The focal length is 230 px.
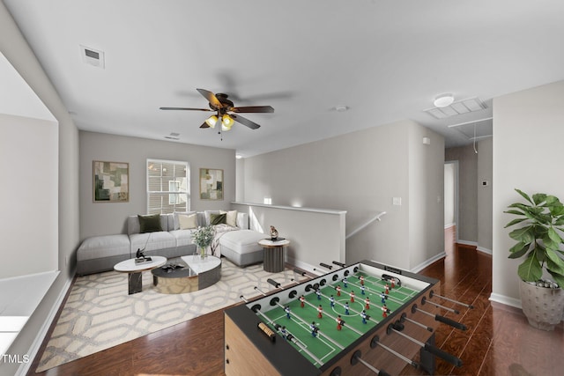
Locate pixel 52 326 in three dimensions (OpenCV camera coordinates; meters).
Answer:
(-2.47, 1.49, 2.49)

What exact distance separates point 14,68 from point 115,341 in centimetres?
246

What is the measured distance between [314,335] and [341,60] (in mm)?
2222

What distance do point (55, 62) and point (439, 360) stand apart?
4.48 metres

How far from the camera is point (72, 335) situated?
7.66ft

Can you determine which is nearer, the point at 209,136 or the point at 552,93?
the point at 552,93

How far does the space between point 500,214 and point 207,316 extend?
12.5 ft

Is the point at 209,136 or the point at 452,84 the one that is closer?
the point at 452,84

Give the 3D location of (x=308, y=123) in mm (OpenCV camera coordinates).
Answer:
(486, -1162, 4191)

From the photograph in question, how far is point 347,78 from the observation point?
2.52 meters

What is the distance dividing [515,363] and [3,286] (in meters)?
5.01

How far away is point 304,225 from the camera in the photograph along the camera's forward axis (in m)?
4.31

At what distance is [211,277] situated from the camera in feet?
11.3

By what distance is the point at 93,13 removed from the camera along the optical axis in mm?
1603

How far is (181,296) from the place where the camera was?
316 cm

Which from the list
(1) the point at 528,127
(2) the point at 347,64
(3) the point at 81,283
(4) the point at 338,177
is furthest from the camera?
(4) the point at 338,177

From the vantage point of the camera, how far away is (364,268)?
2.15 meters

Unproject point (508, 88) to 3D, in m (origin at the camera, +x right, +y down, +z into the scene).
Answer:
(2.64, -1.16, 2.71)

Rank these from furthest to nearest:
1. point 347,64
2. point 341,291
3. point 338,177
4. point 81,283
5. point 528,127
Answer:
point 338,177 > point 81,283 > point 528,127 > point 347,64 > point 341,291

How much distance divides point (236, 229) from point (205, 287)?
2.10 meters

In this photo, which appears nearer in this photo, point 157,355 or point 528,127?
point 157,355

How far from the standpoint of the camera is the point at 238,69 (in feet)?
7.63

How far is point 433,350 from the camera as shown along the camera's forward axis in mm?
1017
